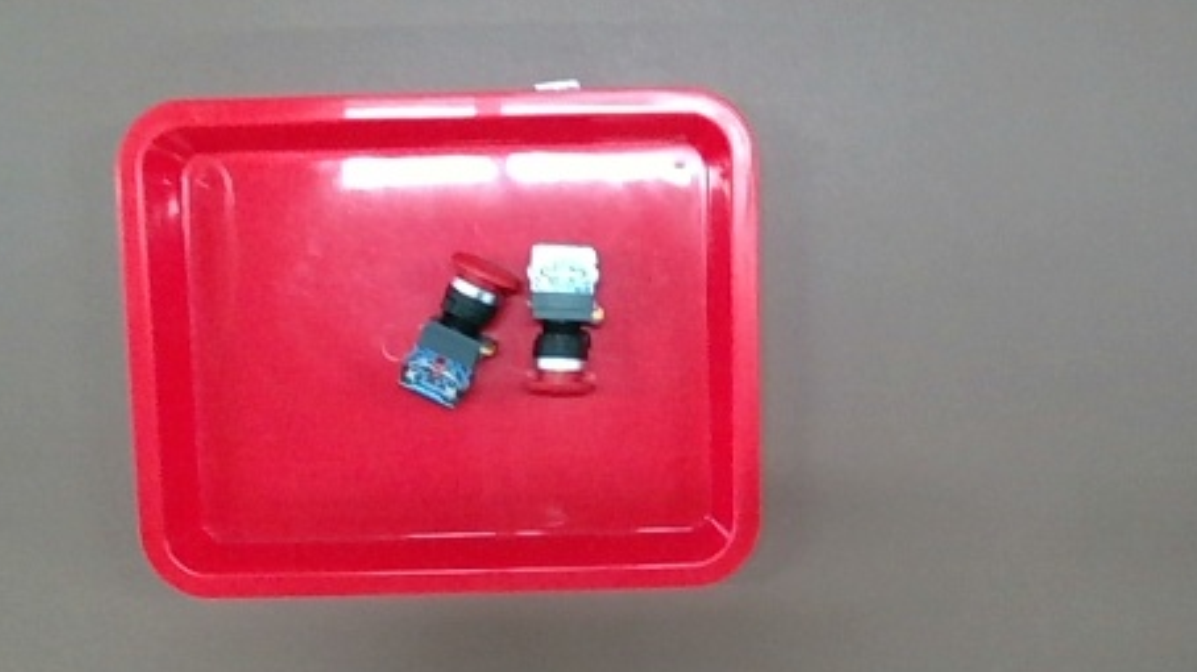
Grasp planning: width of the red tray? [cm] 32.9 centimetres.
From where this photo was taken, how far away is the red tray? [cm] 55.5 centimetres.
